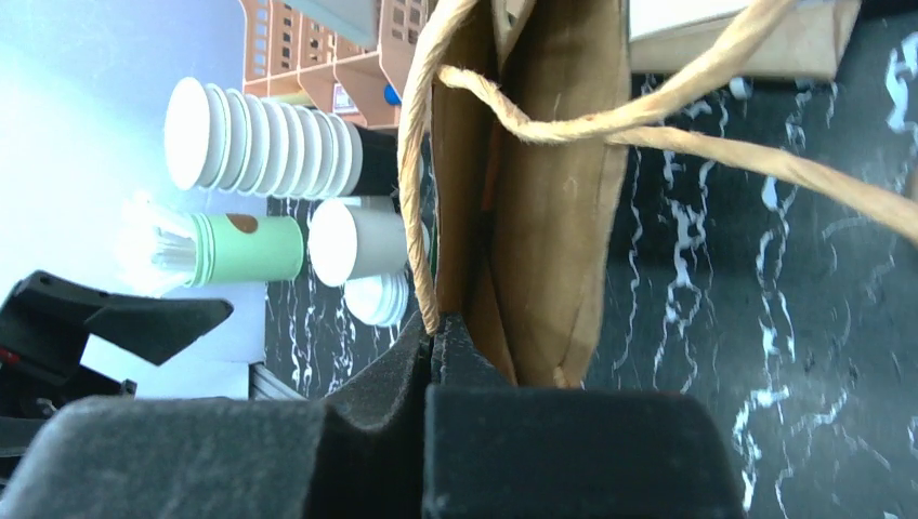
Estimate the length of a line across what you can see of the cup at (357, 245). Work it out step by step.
Actual size ≈ 7.1 cm
Endpoints: (357, 207), (357, 278)
Size in pixels = 278 - 207 = 71 px
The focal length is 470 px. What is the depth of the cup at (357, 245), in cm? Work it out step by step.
Distance from the camera = focal length · actual size / size in pixels = 470 · 7.1 / 71 = 47.0 cm
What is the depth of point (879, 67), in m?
0.273
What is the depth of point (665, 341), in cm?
36.3
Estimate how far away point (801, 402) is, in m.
0.304
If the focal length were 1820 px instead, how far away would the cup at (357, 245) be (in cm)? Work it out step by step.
Distance from the camera = focal length · actual size / size in pixels = 1820 · 7.1 / 71 = 182.0 cm
